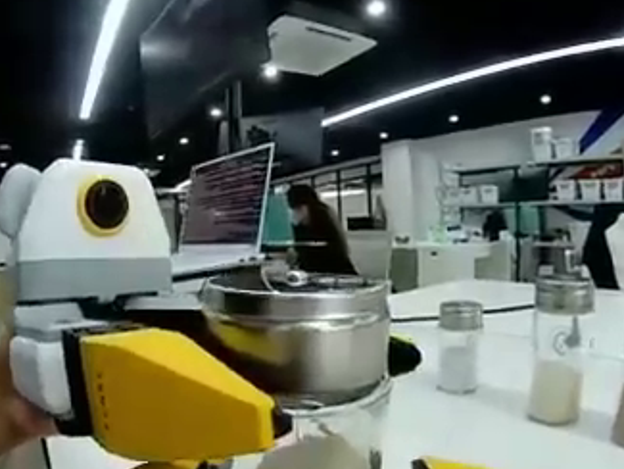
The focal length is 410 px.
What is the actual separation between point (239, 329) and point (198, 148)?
214.47 inches

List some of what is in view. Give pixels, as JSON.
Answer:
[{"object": "steel-lidded glass seasoning jar", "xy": [300, 462]}]

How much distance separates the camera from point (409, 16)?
3.27m

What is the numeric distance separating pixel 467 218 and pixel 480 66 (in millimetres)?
2183

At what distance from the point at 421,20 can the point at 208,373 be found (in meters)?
3.98

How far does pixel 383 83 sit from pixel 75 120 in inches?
158.13

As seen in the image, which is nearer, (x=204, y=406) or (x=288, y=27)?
(x=204, y=406)

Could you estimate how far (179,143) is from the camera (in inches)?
211.25

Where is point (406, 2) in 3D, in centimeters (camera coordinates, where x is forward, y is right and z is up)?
(305.1, 80.1, 203.6)

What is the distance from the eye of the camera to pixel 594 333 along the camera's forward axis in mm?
511

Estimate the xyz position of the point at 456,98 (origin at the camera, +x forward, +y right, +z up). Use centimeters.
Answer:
(539.7, 206.2, 200.3)

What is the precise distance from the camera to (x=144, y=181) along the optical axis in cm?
17.9

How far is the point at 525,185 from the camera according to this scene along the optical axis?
3603 millimetres

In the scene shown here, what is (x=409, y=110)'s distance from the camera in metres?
5.63

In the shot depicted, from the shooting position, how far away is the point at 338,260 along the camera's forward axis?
2329mm

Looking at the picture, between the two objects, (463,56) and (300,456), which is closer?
(300,456)

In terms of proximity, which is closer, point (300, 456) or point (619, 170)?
point (300, 456)

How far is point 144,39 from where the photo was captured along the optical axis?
3.563 feet
